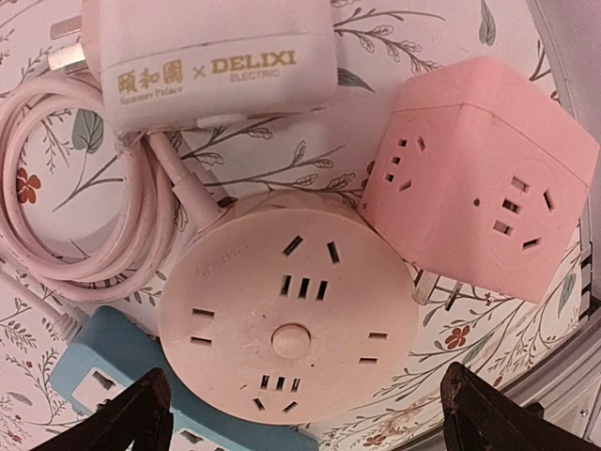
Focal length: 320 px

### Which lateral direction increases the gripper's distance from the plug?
left

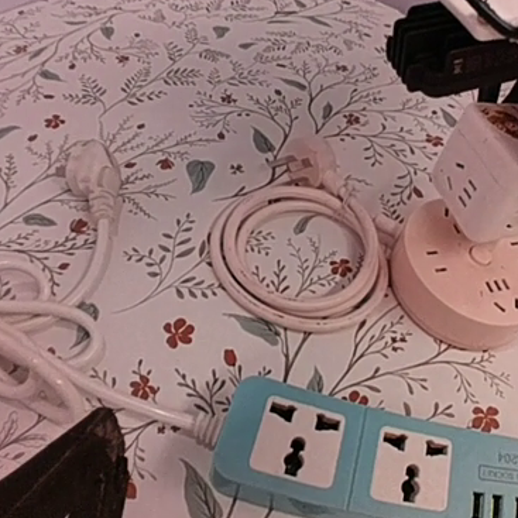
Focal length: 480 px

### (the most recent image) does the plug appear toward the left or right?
left

